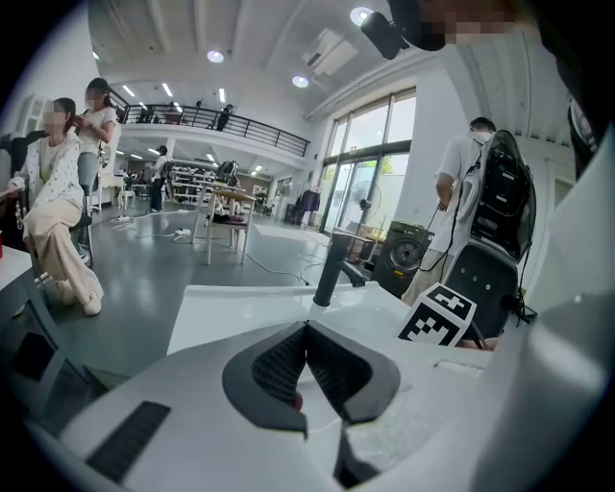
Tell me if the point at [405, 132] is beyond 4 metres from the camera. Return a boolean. False
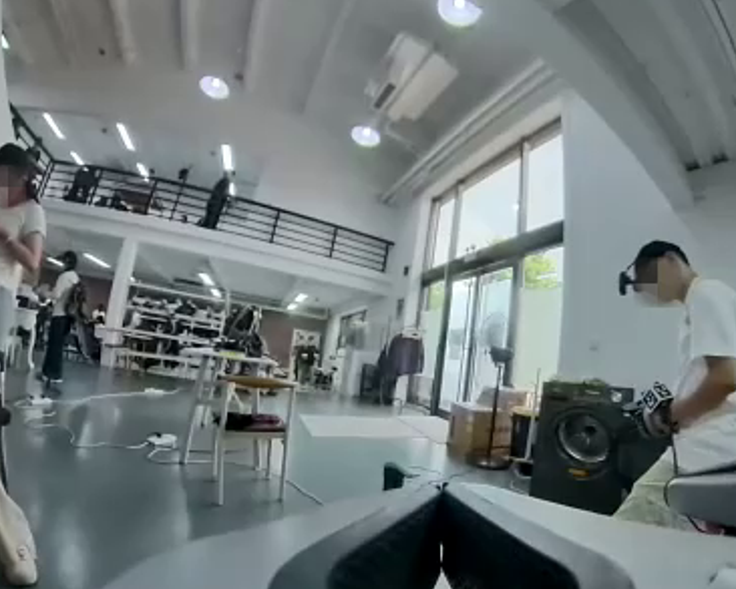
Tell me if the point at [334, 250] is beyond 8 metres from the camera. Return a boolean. False
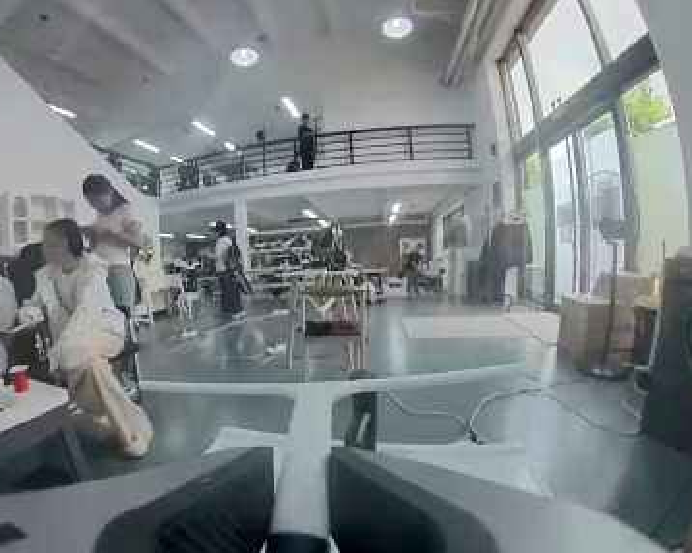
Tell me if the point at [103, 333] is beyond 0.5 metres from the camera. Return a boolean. True
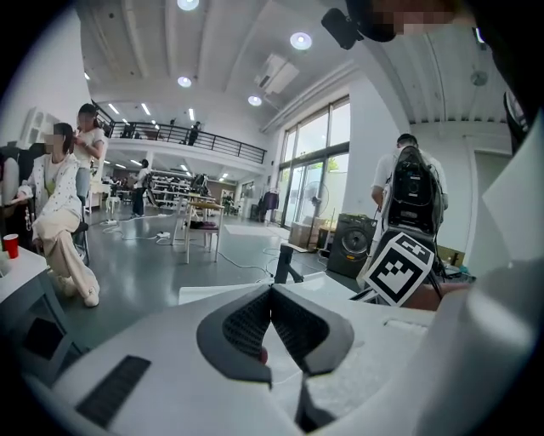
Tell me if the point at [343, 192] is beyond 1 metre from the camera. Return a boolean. True
